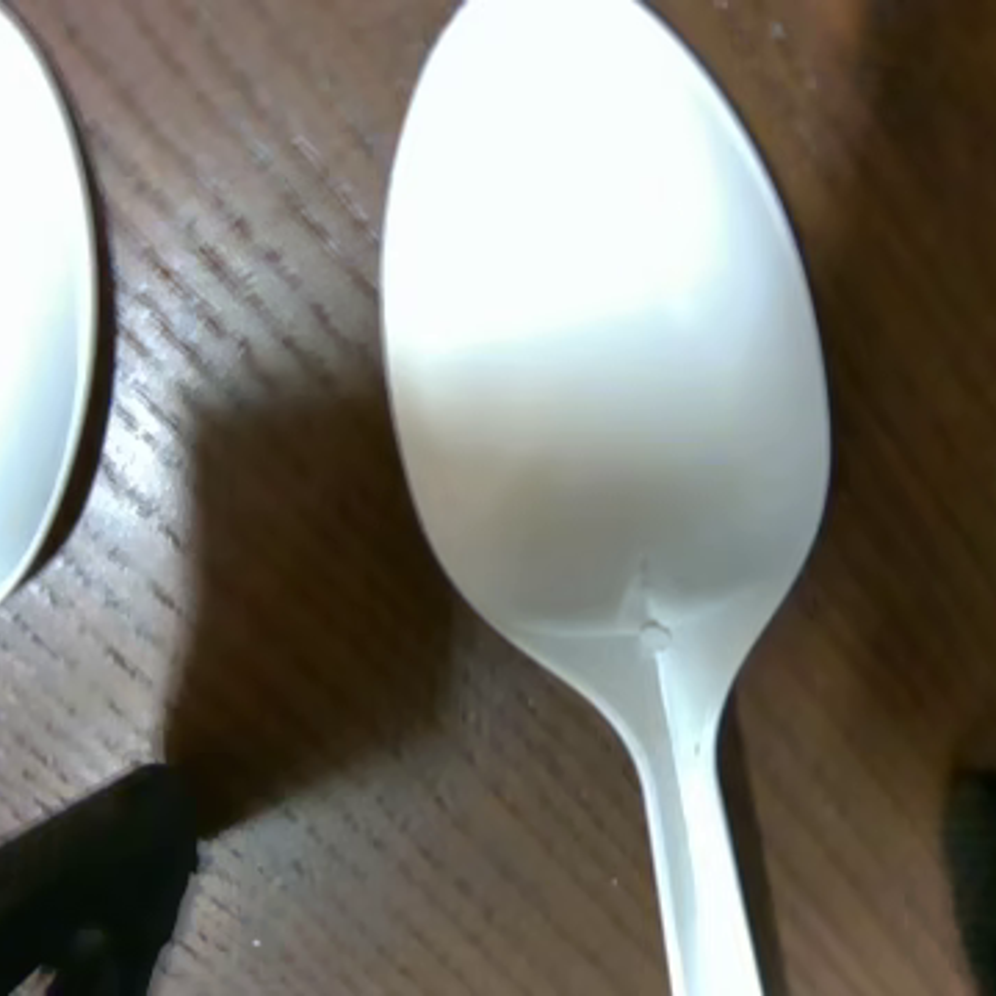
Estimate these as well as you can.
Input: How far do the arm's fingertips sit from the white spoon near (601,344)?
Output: approx 5.1cm
